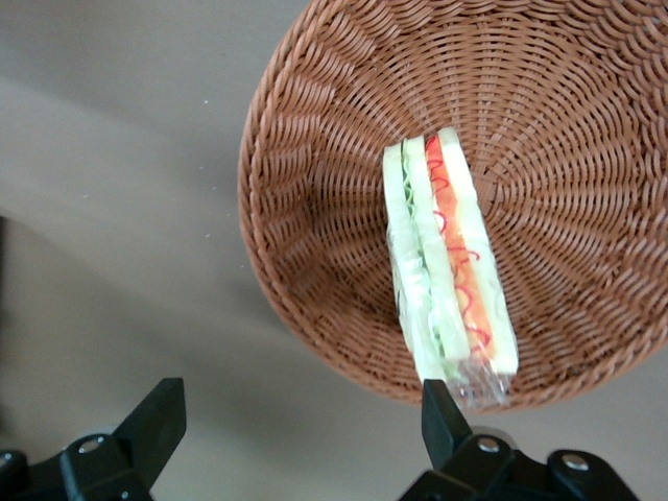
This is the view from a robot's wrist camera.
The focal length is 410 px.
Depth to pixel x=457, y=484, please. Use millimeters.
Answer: Approx. 84 mm.
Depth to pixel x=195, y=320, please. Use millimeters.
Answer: Approx. 349 mm.
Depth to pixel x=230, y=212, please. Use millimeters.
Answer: Approx. 312 mm.
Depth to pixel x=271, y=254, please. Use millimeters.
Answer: Approx. 271 mm.
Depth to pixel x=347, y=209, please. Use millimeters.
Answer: Approx. 292 mm.
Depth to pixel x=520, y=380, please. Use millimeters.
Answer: Approx. 286 mm.
